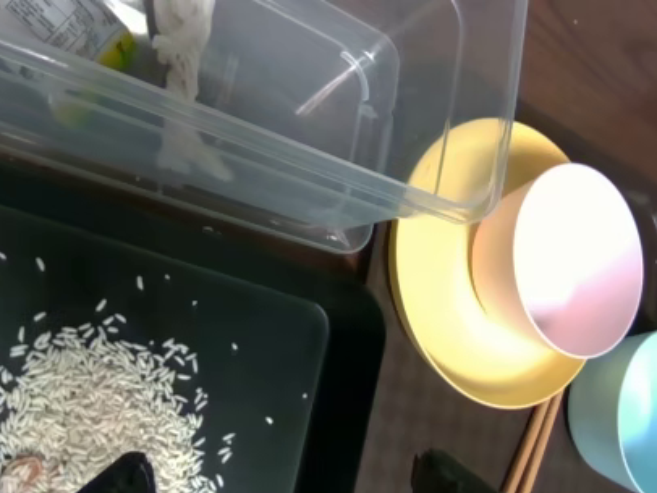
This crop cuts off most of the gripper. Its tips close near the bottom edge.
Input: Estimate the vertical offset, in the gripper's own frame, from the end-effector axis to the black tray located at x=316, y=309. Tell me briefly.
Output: It's 6.6 cm down.
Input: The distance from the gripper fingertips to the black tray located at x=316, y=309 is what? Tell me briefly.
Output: Distance from the fingertips to the black tray: 20.2 cm.
